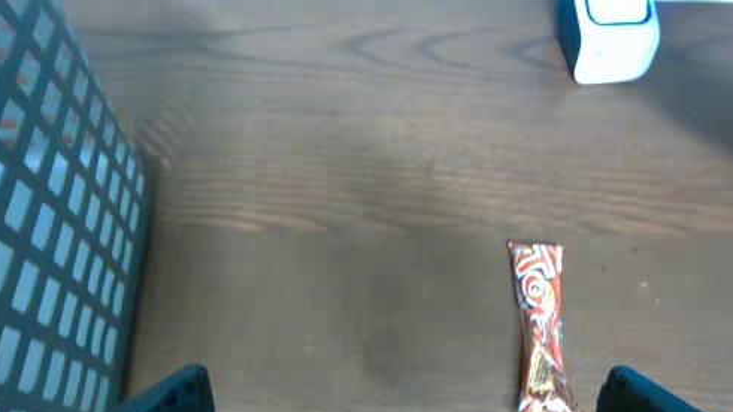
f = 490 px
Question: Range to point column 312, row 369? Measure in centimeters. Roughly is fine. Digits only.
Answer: 40

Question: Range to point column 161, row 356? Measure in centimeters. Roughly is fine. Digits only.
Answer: 41

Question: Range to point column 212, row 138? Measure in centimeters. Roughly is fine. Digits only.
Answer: 53

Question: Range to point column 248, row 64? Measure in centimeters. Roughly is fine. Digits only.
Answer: 58

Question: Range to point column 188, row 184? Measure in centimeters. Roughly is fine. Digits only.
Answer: 50

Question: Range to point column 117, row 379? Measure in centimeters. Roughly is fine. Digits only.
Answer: 39

